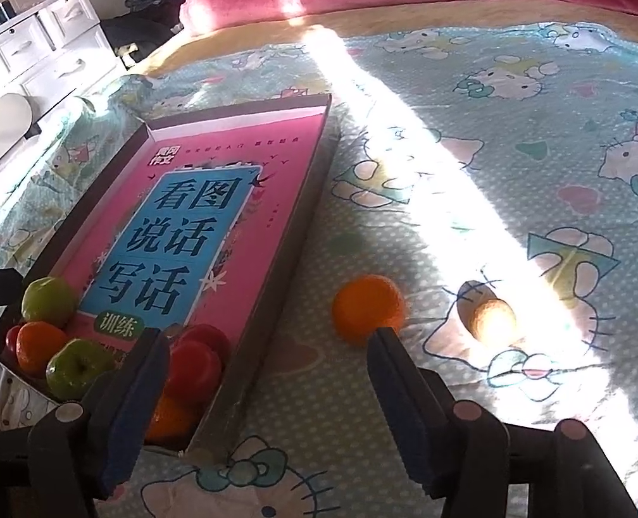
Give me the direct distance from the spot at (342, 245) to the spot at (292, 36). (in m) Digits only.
0.477
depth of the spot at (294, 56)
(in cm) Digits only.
49.2
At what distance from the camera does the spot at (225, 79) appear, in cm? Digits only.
50.5
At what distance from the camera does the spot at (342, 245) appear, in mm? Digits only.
257
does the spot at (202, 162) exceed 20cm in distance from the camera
Yes.
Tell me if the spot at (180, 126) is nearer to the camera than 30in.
Yes.
